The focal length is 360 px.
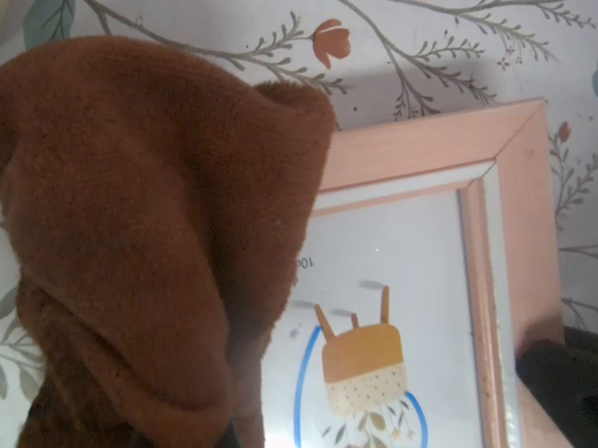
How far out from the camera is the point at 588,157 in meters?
0.166

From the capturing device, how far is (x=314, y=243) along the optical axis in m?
0.126

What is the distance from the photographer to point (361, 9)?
0.126 meters

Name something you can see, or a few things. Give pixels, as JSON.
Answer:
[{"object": "small brown soft fabric cloth", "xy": [149, 232]}]

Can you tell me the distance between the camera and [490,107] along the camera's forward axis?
147 mm

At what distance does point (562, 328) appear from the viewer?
165 millimetres

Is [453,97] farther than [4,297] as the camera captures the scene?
Yes

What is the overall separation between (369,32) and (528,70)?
0.203 ft

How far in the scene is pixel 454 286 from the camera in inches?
5.81

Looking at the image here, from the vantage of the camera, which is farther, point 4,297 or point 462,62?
point 462,62

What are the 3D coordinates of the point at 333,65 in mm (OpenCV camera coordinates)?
(10, -50, 124)

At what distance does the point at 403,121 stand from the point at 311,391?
9.1 centimetres

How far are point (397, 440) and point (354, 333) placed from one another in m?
0.040

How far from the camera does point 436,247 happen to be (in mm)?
143

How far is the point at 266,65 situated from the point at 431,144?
0.206 ft

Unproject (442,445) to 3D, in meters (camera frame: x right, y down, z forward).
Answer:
(0.046, 0.072, 0.153)

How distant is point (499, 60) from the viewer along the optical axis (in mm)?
148

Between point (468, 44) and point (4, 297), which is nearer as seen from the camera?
point (4, 297)
